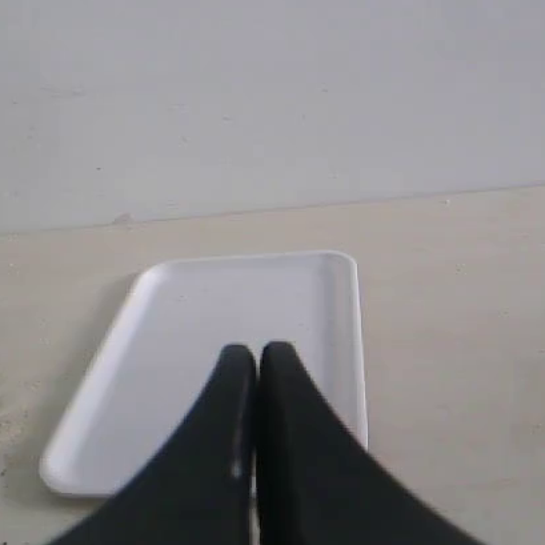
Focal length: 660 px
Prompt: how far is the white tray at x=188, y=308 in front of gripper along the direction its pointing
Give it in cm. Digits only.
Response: 39

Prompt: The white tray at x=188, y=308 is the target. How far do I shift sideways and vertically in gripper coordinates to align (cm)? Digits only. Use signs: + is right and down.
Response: -6, 19

